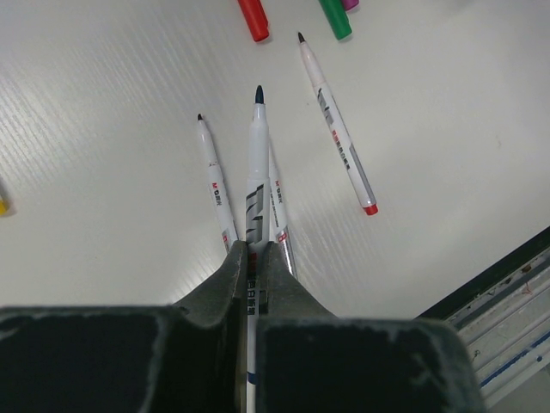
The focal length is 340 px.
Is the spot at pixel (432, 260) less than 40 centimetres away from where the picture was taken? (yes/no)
yes
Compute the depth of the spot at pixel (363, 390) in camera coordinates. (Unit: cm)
3.0
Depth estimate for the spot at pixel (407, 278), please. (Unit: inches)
10.7
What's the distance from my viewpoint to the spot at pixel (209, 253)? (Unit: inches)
9.0
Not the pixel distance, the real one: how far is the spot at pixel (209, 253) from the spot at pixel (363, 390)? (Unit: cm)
20.5
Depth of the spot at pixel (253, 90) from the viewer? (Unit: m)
0.221
